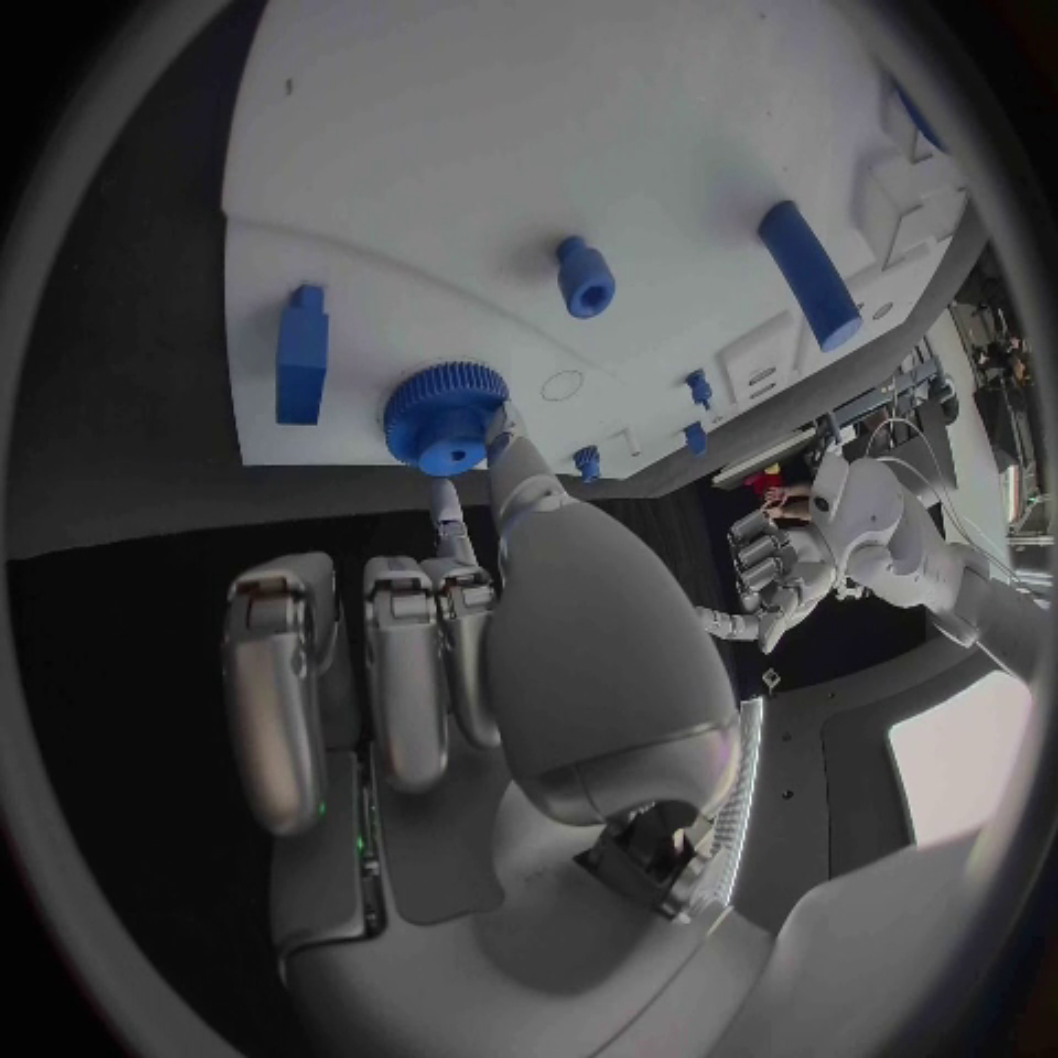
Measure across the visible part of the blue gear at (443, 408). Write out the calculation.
True size ≈ 4.3 cm
Edge pixels: (419, 468), (462, 362)
Size in pixels = √((462 - 419)² + (468 - 362)²) = 114 px
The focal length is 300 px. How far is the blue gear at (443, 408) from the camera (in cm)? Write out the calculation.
Distance = focal length · true size / size in pixels = 300 · 4.3 / 114 = 11.3 cm
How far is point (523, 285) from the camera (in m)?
0.071
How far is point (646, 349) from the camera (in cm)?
11.9
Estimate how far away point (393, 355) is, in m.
0.093
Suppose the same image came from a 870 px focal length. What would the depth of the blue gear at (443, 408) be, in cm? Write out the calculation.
Distance = focal length · true size / size in pixels = 870 · 4.3 / 114 = 32.8 cm
